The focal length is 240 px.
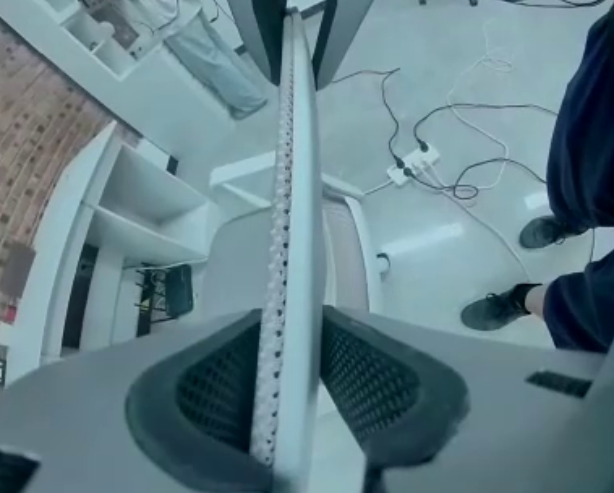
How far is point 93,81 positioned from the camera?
915mm

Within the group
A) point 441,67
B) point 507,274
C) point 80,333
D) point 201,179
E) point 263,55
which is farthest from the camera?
point 201,179

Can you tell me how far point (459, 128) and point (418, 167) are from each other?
284 millimetres

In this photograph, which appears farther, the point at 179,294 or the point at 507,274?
the point at 179,294

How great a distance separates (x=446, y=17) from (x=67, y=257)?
2296 millimetres

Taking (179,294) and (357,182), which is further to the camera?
(179,294)

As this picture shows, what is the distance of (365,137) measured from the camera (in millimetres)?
1055

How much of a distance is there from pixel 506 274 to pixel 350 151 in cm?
79.1

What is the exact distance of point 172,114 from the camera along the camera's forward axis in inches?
50.33

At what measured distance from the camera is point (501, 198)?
29.69 inches

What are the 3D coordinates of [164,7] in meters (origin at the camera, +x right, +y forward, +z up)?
(-0.750, 0.767, 1.222)

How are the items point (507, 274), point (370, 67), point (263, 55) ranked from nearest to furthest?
point (263, 55), point (507, 274), point (370, 67)

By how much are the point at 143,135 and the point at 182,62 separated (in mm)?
633

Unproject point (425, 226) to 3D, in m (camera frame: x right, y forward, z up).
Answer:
(0.427, 0.849, 0.061)

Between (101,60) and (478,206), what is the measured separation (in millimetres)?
2058

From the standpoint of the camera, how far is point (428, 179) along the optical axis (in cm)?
87.3

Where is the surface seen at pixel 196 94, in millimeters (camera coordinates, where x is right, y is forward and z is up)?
(-662, 1187, 889)

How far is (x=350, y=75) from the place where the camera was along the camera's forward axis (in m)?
1.21

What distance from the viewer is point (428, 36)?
1061 mm

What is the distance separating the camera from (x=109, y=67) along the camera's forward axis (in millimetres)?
937

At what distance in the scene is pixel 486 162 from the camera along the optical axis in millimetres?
799

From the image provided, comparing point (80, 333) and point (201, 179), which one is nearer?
point (80, 333)

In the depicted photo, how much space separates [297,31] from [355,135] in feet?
3.41
